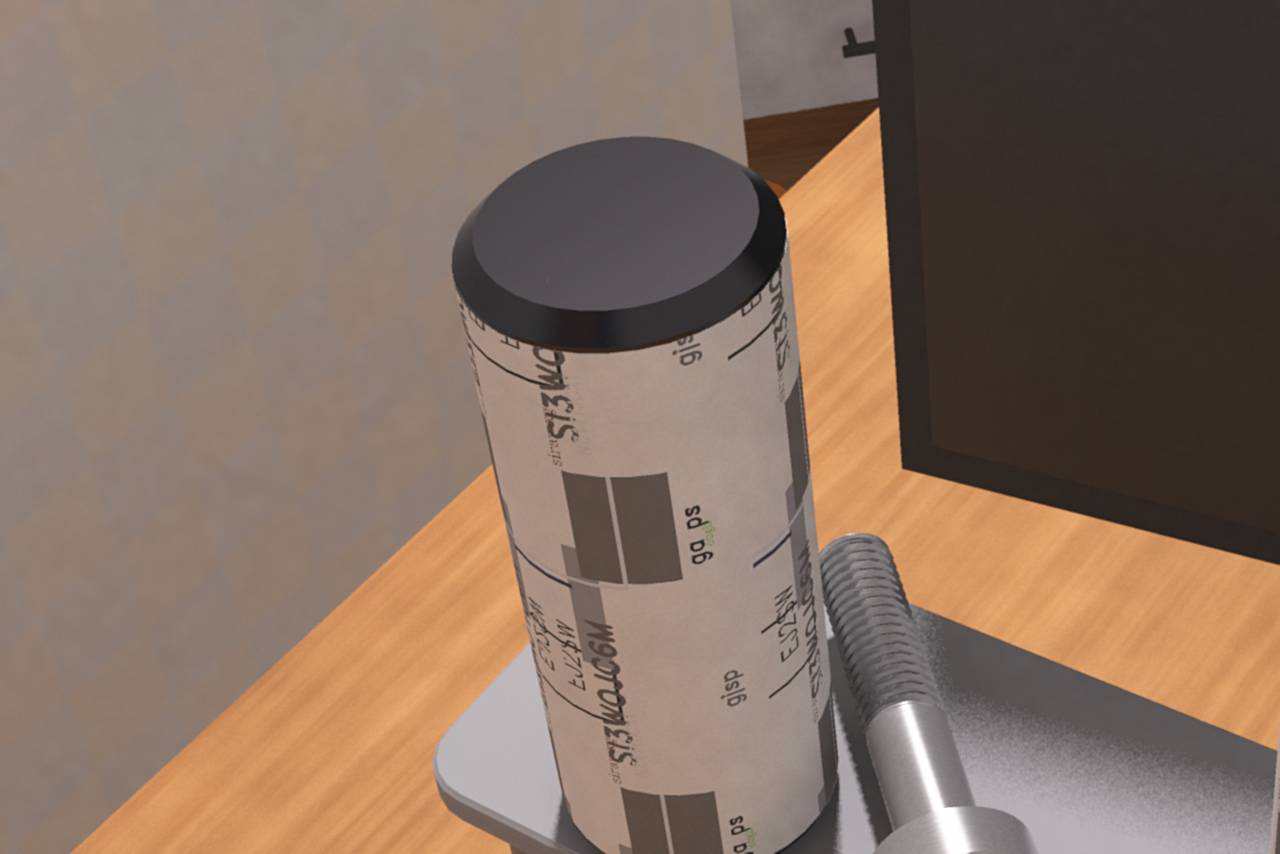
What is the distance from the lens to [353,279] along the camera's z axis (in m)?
1.115

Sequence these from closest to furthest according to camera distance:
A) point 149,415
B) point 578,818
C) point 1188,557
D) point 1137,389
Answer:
point 578,818, point 1137,389, point 1188,557, point 149,415

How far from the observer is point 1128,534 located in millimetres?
737

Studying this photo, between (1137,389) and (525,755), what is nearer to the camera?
(525,755)

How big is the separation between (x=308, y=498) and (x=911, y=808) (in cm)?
73.9

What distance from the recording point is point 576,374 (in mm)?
370

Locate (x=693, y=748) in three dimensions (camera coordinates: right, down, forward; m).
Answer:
(0.009, 0.056, 0.425)

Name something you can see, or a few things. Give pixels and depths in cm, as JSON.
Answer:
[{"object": "can", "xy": [656, 490], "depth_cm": 38.5}]

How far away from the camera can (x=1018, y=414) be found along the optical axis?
586mm

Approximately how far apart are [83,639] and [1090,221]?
24.73 inches

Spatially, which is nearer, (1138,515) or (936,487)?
(1138,515)

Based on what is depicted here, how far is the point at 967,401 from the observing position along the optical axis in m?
0.591

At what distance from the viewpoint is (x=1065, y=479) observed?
59.3cm

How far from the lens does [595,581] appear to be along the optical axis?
0.401 m

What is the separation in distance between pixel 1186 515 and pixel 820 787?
168 millimetres

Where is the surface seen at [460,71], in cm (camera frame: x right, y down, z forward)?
(-8.2, -16.3, 112.7)

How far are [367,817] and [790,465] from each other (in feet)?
1.057

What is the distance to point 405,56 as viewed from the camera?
1092mm
